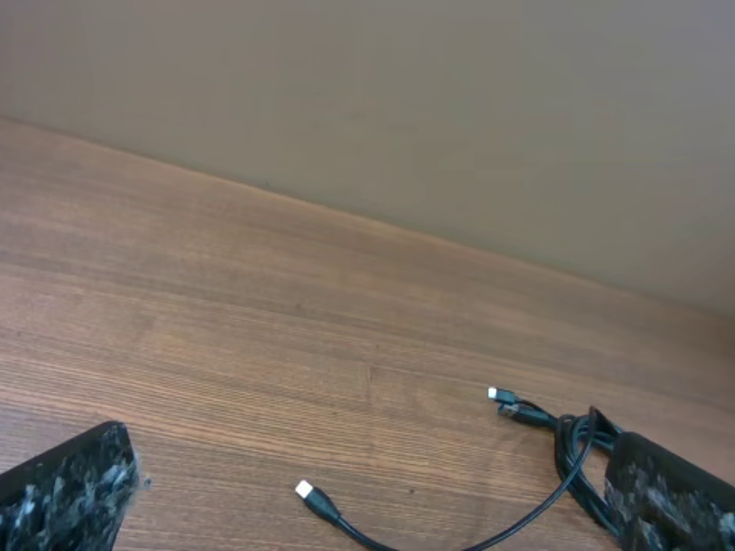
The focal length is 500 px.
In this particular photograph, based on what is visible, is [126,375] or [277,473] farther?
[126,375]

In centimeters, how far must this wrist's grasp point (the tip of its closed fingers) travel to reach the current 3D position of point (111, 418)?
24.0

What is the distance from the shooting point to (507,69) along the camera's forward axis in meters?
0.557

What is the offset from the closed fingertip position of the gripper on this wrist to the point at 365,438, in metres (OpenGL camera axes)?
(-0.002, -0.072, -0.229)

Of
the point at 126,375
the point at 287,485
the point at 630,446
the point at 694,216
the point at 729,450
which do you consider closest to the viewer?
the point at 630,446

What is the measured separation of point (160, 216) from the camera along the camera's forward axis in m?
0.478

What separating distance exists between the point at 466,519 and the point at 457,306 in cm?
24.3

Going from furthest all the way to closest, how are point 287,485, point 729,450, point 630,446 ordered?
point 729,450, point 287,485, point 630,446

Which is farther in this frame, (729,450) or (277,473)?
(729,450)

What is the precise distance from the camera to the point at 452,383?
0.400m

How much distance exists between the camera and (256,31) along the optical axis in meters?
0.531

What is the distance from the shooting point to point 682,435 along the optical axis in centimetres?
43.6

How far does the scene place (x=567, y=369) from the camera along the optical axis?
1.547 ft

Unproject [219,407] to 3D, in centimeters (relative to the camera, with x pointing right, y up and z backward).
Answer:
(-9.1, -8.2, -30.9)

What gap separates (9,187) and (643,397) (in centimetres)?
61.6

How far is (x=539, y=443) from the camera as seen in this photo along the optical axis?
14.58 inches

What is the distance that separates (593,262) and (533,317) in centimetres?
21.9

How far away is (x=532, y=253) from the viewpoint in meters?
0.684

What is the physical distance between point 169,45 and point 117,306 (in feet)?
1.071

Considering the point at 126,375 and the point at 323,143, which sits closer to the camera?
the point at 126,375

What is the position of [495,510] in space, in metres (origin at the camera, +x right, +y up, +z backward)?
(0.080, -0.146, -0.306)

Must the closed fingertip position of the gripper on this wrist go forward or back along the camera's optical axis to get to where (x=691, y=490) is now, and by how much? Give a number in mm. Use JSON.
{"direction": "back", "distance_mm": 24}

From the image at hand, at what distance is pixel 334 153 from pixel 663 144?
1.340ft

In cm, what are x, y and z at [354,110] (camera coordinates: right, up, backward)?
(-1.5, 19.1, -57.9)

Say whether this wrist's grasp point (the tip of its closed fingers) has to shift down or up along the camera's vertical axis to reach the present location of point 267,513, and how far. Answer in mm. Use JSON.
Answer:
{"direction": "down", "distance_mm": 91}

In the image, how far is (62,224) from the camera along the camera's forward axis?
42.0 centimetres

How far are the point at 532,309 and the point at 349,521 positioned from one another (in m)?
0.358
